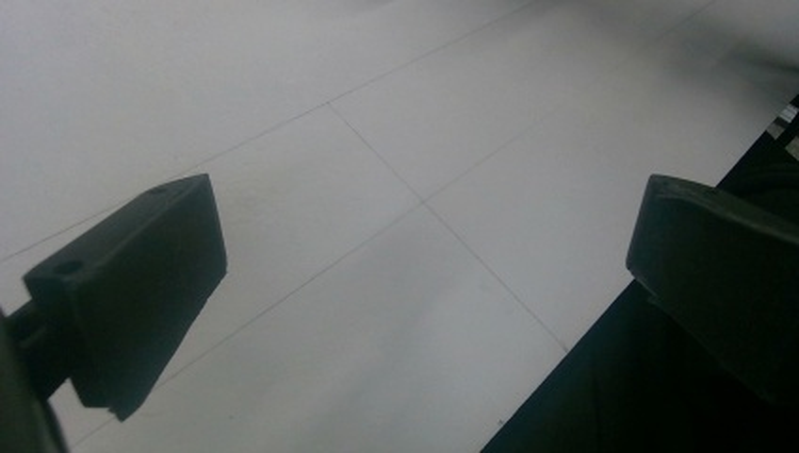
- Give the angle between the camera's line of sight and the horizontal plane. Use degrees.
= 60
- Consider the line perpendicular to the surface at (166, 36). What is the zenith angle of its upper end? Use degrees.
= 0
